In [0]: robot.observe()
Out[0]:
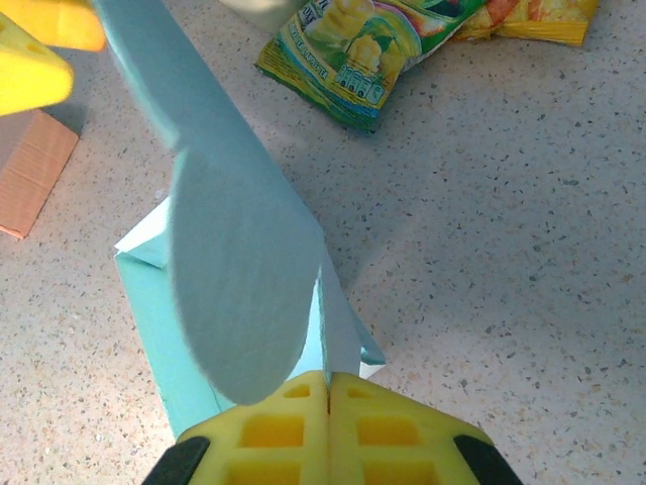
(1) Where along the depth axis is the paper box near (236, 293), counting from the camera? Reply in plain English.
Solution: 66 millimeters.
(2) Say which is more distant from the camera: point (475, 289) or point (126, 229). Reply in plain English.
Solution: Point (126, 229) is the more distant one.
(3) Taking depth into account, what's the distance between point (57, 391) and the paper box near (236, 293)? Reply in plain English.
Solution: Looks like 289 millimeters.
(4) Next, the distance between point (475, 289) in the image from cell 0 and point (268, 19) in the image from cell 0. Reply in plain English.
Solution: Estimated: 263 millimeters.
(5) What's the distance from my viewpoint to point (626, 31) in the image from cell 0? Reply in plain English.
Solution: The camera is 243 millimeters from point (626, 31) in the image from cell 0.
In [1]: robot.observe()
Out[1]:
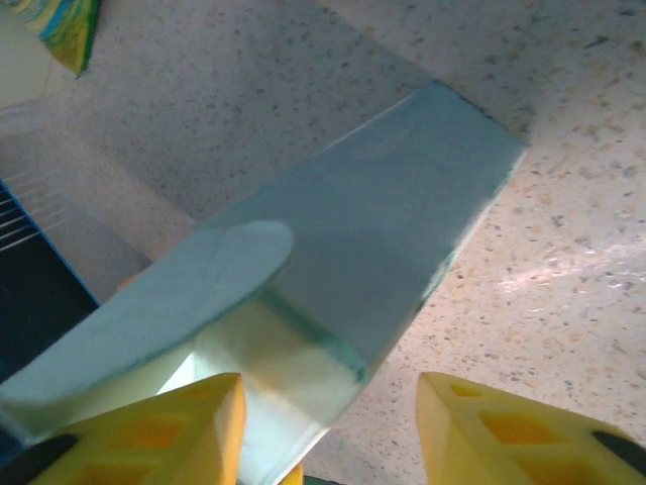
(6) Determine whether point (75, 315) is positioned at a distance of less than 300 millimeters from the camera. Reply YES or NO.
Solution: NO
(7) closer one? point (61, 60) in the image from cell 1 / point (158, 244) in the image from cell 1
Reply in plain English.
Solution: It's point (61, 60) in the image from cell 1.
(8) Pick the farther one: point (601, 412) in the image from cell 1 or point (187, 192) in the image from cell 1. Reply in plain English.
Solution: I'd go with point (187, 192) in the image from cell 1.
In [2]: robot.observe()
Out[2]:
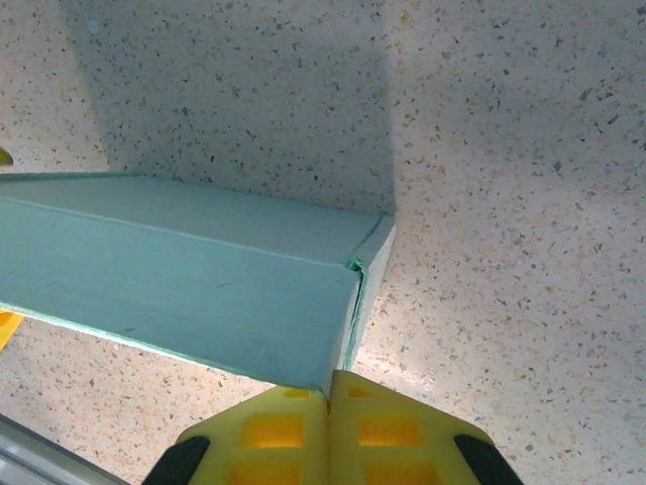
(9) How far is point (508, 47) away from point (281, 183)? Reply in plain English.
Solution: approx 124 millimeters
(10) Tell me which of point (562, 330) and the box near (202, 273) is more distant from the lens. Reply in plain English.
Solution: Point (562, 330), by depth.
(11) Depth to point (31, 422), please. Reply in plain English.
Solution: Approximately 287 millimeters.
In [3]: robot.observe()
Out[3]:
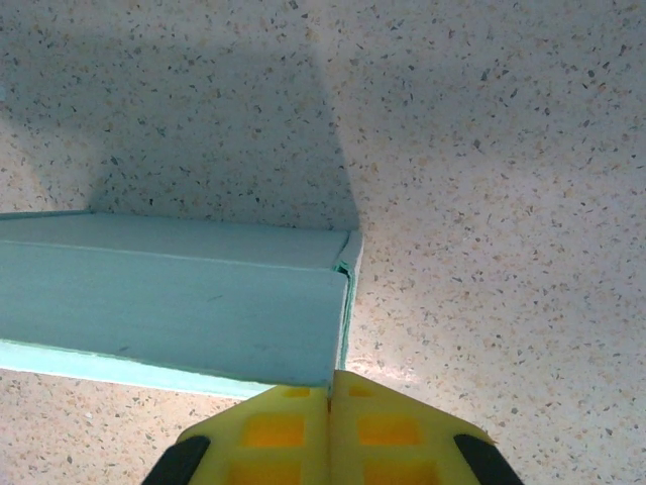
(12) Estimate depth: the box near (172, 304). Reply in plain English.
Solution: Roughly 104 millimeters from the viewpoint.
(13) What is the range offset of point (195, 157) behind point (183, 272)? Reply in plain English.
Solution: Roughly 92 millimeters.
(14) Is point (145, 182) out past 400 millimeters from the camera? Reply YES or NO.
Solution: NO
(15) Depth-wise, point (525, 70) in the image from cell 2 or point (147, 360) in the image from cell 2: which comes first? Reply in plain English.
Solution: Point (525, 70) in the image from cell 2 is the nearer one.
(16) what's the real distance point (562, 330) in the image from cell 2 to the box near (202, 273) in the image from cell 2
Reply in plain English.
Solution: Just about 175 millimeters.
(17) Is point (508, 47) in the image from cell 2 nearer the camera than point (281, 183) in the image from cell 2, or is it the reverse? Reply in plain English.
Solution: Point (508, 47) in the image from cell 2 is closer.
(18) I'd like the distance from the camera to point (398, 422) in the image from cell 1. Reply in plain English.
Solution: About 265 millimeters.
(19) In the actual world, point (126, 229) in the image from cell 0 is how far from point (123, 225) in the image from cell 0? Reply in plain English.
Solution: Roughly 5 millimeters in a straight line.
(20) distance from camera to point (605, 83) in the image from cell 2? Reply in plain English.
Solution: 169 millimeters or so.
